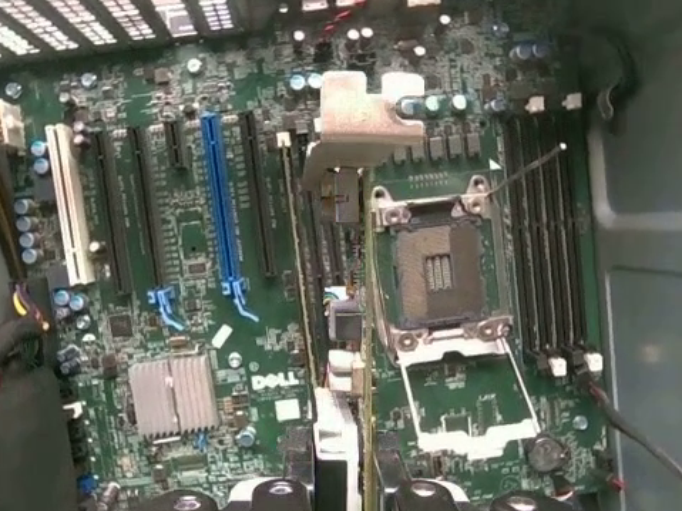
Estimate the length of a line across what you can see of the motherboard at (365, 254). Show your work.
Real size ≈ 30.6 cm
Edges: (52, 302), (589, 220)
Size in the image = √((589 - 52)² + (302 - 220)²) = 543 px
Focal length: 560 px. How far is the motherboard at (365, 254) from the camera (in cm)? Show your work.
Depth = focal length · real size / size in the image = 560 · 30.6 / 543 = 31.6 cm
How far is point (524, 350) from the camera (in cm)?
31.9
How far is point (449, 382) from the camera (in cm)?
32.4
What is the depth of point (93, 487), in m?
0.32
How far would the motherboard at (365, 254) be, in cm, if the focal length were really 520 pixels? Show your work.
Depth = focal length · real size / size in the image = 520 · 30.6 / 543 = 29.3 cm
